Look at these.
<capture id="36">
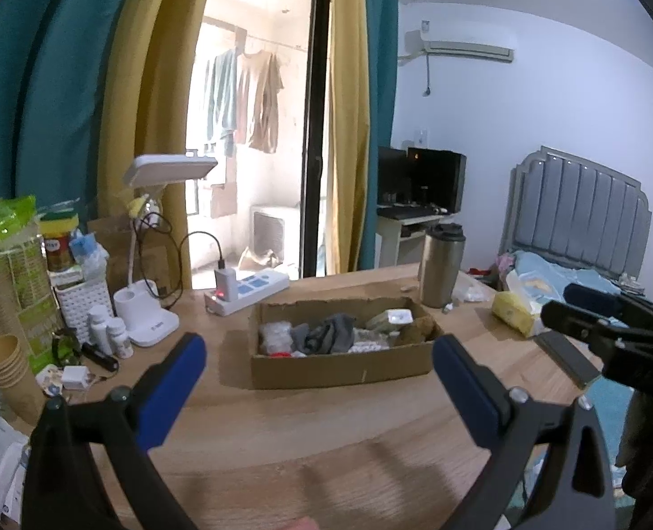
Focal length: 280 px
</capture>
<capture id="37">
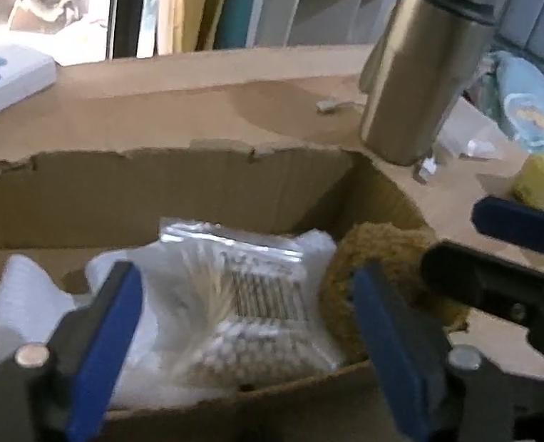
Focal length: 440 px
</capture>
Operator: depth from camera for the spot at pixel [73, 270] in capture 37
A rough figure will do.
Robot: 0.23 meters.
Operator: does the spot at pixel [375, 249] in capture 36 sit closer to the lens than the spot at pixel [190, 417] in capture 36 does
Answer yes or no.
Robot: No.
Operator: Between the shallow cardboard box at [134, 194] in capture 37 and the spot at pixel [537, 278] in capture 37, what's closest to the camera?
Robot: The spot at pixel [537, 278] in capture 37.
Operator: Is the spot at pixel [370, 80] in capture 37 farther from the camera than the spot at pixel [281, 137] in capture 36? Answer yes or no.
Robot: No.
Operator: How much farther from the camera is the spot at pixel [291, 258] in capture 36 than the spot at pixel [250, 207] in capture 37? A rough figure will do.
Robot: 2.33 meters.
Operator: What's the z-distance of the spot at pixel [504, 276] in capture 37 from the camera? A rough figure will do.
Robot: 0.12 meters.
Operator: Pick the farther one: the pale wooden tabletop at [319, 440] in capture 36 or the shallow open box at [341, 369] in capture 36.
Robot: The shallow open box.
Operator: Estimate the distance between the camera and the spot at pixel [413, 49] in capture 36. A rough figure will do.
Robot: 1.76 meters.
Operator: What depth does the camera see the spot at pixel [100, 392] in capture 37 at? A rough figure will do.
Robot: 0.08 meters.
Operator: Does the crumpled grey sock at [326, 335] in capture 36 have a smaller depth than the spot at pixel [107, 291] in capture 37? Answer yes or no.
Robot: No.
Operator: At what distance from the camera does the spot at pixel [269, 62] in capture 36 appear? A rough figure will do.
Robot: 1.44 meters.
